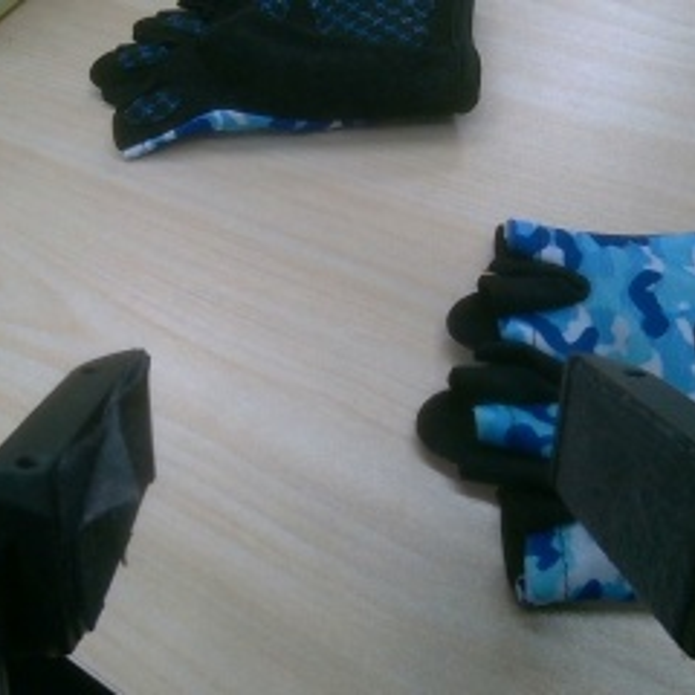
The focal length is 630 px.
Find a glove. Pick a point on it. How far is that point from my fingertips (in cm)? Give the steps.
Where the fingertips would meet: at (343, 384), depth ≈ 11.2 cm
Glove: at (279, 65), depth ≈ 19.0 cm
Forward = object depth − fingertip depth = 19.0 − 11.2 = 7.8 cm
Right of the fingertips ≈ -1.3 cm
Down from the fingertips ≈ -9.2 cm
Total distance = √(forward² + right² + down²) = √(7.8² + (-1.3)² + (-9.2)²) = 12.1 cm
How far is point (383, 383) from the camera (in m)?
0.152
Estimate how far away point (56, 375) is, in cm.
16.3
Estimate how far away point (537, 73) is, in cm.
20.3
